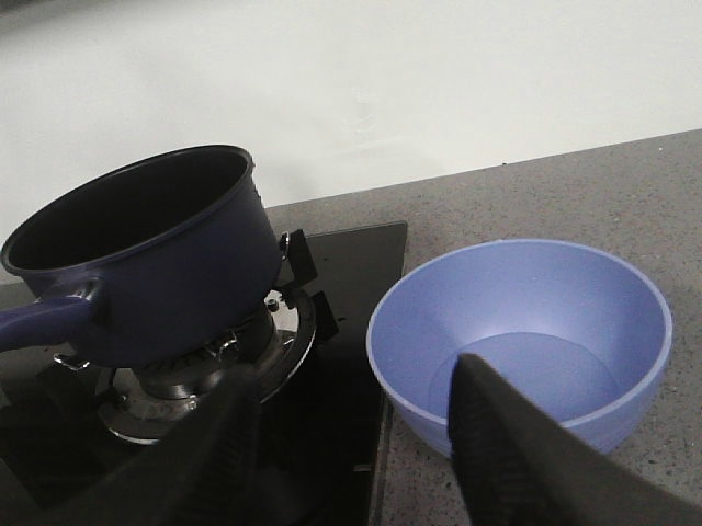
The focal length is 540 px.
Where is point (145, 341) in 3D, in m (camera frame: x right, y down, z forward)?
(-0.127, 0.054, 0.327)

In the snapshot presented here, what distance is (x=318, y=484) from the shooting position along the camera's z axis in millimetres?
307

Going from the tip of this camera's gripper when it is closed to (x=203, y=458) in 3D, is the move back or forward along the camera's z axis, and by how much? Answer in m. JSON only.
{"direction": "back", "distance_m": 0.039}

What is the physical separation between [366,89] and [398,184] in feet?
0.374

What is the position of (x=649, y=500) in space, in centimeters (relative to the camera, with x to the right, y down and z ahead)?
(3.5, 2.9, 6.4)

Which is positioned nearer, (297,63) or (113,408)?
(113,408)

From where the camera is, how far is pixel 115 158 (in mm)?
648

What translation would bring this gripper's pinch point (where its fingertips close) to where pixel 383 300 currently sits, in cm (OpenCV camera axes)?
(1.6, -0.3, 19.5)

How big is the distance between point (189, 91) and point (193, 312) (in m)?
0.352

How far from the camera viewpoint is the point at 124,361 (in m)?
0.337

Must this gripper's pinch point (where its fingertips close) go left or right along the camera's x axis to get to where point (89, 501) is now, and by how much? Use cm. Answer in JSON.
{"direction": "left", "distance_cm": 3.3}

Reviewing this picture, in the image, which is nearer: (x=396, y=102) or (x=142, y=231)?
(x=142, y=231)

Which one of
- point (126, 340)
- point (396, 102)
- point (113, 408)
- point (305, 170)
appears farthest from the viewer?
point (305, 170)

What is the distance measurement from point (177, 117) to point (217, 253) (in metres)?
0.344

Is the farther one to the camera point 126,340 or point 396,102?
point 396,102

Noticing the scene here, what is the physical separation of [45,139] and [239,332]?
0.435 meters

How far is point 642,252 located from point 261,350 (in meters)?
0.297

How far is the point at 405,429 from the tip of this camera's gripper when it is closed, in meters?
0.229

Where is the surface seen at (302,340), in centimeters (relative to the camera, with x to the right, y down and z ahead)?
(-4.1, 6.8, 40.9)

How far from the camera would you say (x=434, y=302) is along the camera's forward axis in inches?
13.19

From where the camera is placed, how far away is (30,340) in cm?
26.0

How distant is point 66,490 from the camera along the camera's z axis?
351 millimetres

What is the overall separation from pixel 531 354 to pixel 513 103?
341 millimetres

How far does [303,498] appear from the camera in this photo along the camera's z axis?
0.302 meters

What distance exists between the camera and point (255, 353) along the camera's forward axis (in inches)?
15.52

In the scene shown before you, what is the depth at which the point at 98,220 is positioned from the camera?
1.427 ft

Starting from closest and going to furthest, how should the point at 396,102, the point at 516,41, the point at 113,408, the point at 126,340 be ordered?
the point at 126,340 → the point at 113,408 → the point at 516,41 → the point at 396,102
